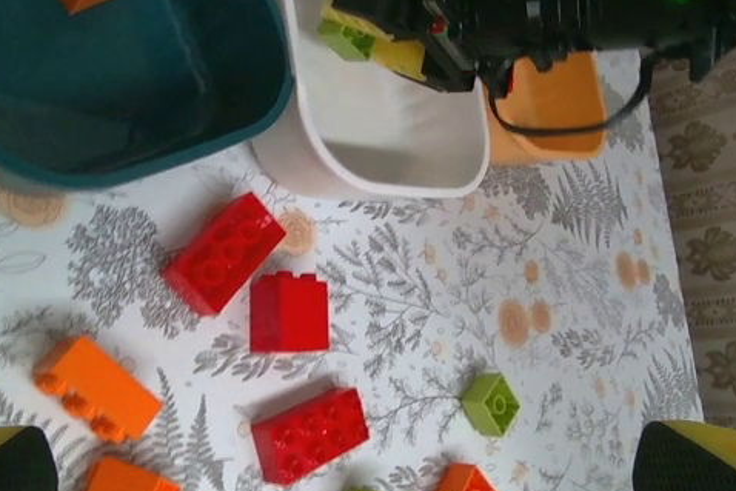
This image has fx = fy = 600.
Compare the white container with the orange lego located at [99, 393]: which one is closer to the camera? the orange lego
